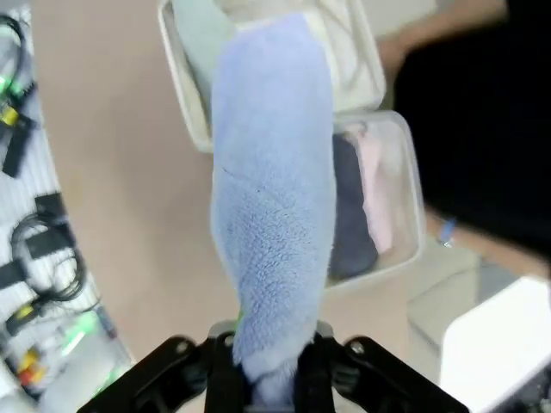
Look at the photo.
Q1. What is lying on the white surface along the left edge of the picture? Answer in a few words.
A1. Coiled black cables

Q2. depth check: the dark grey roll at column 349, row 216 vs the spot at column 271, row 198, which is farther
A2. My answer is the dark grey roll.

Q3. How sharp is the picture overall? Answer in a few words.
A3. Somewhat blurry and soft

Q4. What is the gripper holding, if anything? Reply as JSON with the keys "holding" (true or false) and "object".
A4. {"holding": true, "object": "light blue towel"}

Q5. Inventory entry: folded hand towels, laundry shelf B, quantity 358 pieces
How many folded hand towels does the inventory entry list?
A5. The entry lists 358 pieces.

